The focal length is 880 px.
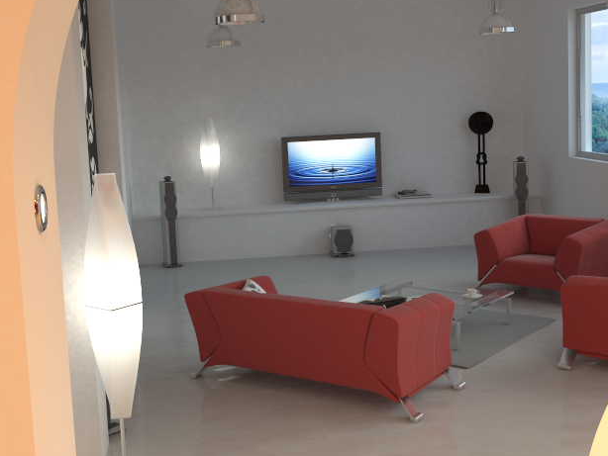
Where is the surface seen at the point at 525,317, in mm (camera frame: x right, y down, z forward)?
(2028, 817, 8303)

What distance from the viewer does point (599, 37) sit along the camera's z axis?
10411mm

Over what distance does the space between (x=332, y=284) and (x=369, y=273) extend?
2.28 ft

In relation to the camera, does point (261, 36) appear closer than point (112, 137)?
No

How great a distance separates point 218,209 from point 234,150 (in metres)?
0.89

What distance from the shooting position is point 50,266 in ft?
6.46

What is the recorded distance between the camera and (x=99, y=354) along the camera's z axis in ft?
15.9

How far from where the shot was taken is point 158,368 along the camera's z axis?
7.11 m

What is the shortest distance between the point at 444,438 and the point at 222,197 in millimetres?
7129

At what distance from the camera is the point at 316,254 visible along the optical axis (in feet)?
38.7

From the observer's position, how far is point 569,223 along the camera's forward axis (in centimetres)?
924

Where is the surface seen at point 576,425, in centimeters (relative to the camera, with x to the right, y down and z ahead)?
(170, 124, 571)

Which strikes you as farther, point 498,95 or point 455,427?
point 498,95

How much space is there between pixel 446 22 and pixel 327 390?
7.24 m

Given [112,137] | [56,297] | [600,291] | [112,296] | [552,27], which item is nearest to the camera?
[56,297]

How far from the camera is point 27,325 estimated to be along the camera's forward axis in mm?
1662

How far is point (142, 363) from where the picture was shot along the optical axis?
725 cm

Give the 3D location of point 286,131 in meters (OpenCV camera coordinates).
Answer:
(-0.24, -1.35, 12.16)

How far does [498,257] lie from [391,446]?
4018mm

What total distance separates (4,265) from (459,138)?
11.3 metres

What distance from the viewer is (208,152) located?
1166cm

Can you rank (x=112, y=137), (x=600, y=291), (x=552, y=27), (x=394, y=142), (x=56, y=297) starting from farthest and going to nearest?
(x=394, y=142) > (x=552, y=27) > (x=112, y=137) > (x=600, y=291) > (x=56, y=297)

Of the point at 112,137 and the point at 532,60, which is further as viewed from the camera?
the point at 532,60
